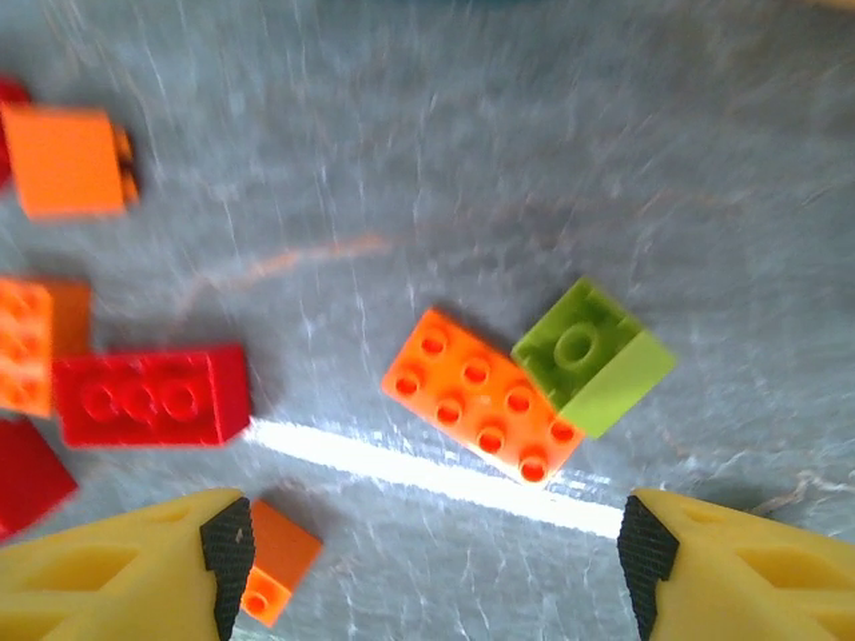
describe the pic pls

A gripper with two fingers is over a scuffed grey surface with orange, red and green toy bricks scattered on it.

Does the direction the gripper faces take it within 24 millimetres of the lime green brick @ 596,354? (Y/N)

N

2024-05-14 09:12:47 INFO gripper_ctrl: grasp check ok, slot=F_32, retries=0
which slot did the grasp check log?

It logged slot F_32.

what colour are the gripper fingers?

Yellow with black tips

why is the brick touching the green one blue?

It isn't blue, the brick touching the green one is orange.

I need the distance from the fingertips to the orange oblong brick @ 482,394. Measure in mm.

76 millimetres

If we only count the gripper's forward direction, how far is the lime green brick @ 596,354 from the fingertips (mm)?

54 millimetres

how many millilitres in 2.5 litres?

2.5 litres is 2500 millilitres.

